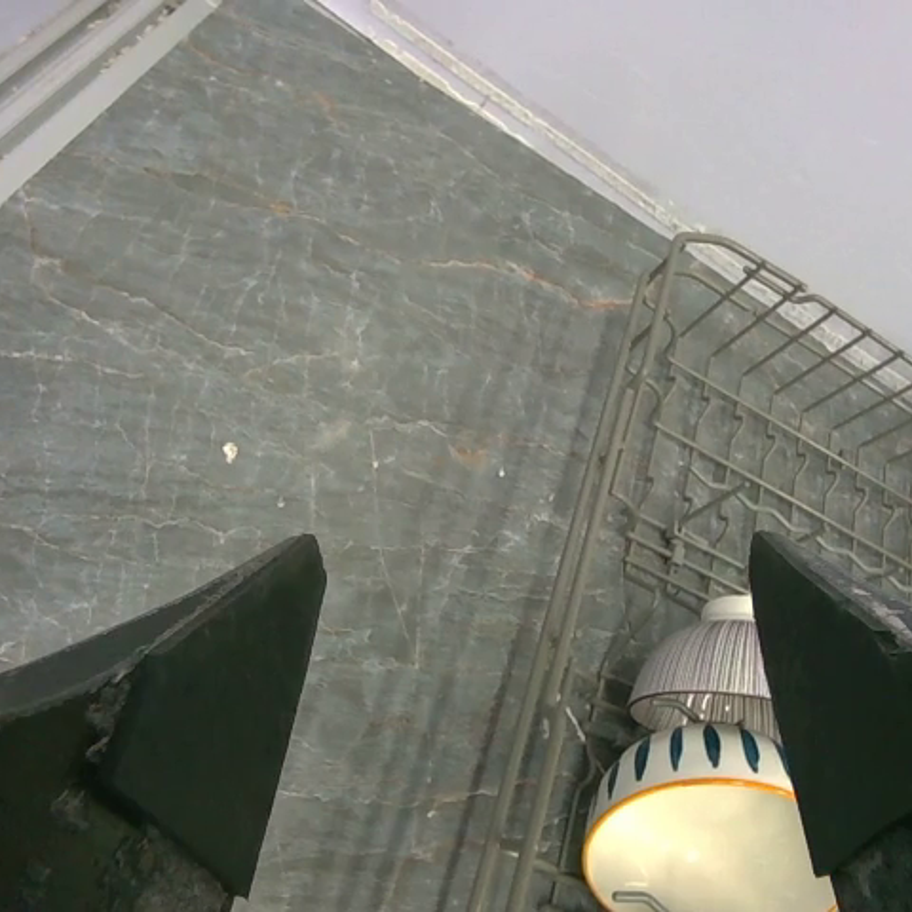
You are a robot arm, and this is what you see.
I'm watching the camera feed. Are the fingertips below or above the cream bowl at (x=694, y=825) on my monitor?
above
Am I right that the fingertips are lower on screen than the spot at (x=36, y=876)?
no
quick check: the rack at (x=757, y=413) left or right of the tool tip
right
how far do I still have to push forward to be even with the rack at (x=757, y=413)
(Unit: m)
0.289 m
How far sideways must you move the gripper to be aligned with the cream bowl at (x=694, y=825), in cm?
right: 6.7 cm
